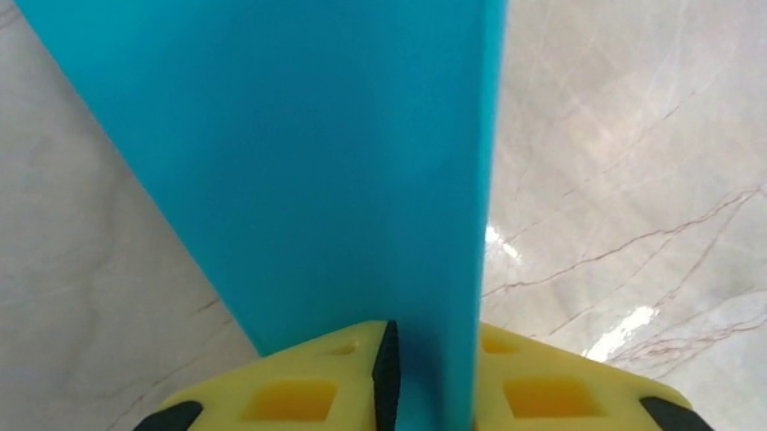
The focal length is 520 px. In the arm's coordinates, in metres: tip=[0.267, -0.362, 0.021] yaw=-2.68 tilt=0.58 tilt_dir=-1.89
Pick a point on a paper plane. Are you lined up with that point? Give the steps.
Paper plane: pixel (290, 70)
Going straight down, the gripper lands at: (418, 346)
Error right in the picture ≈ -0.022 m
Error up in the picture ≈ 0.049 m
Picture right, in the arm's axes = (cos(yaw), sin(yaw)) = (cos(-2.68), sin(-2.68)) = (-0.895, -0.445)
Picture up, in the arm's axes = (-sin(yaw), cos(yaw)) = (0.445, -0.895)
Move = error right · picture right + error up · picture up = -0.022 · (-0.895, -0.445) + 0.049 · (0.445, -0.895) = (0.041, -0.034) m
Target = tip + move = (0.267, -0.362) + (0.041, -0.034) = (0.308, -0.396) m
Distance to move = √(0.041² + (-0.034)²) = 0.053 m
Lined up (within 0.02 m)? 0.053 ≥ 0.02, so no
